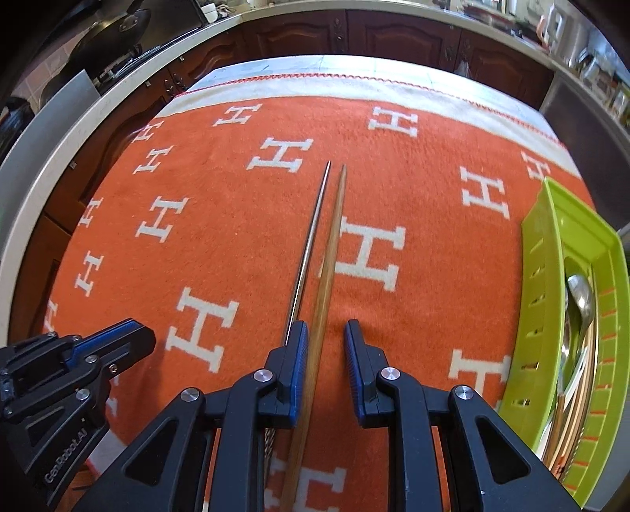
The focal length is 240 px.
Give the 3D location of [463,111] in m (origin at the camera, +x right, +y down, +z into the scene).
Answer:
(0.166, -0.192, 0.210)

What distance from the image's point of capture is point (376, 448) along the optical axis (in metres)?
0.103

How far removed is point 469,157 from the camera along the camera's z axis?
0.176 meters

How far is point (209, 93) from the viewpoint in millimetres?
269

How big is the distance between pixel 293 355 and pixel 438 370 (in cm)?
8.3

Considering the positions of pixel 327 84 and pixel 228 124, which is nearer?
pixel 228 124

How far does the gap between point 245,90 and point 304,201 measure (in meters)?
0.242

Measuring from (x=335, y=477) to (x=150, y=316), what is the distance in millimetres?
162

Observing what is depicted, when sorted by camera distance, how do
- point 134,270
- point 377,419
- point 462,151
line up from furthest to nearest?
1. point 462,151
2. point 134,270
3. point 377,419

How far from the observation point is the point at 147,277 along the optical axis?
15.2 cm

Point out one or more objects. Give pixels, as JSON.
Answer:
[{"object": "lime-green slotted plastic tray", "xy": [543, 276]}]

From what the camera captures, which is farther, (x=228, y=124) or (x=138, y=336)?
(x=228, y=124)

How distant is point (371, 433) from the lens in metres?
0.107

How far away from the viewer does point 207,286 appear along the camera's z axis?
0.145 meters

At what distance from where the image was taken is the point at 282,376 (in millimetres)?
80

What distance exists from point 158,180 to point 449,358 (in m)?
0.296

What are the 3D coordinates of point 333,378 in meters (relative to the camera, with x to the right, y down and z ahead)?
(0.004, 0.058, 0.120)

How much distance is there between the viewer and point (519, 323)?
0.118 metres
